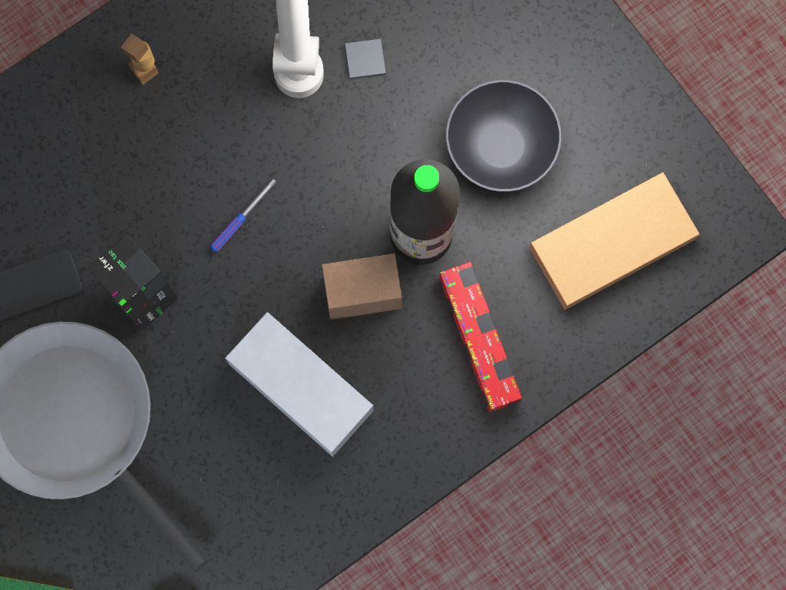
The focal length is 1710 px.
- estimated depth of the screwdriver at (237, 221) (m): 2.38
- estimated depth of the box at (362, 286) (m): 2.29
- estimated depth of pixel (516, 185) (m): 2.37
